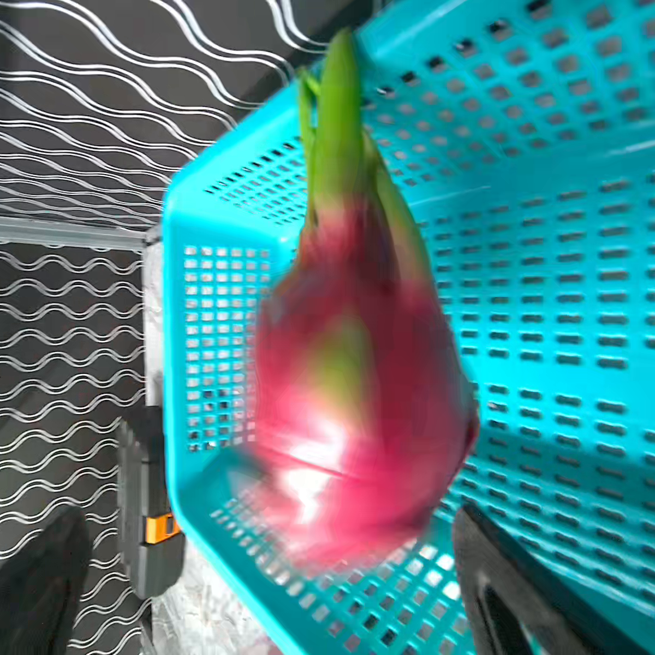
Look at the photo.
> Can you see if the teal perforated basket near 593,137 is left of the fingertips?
No
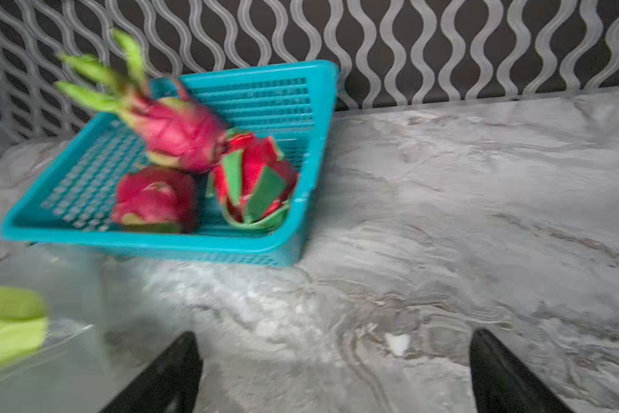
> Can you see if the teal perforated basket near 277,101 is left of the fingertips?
Yes
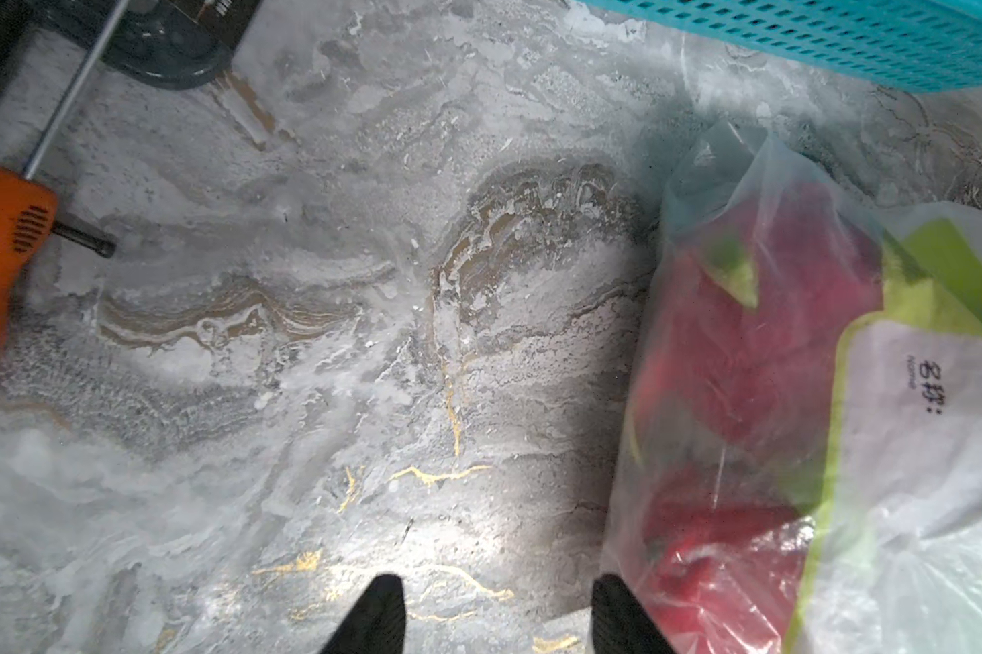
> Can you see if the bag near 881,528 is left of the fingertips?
No
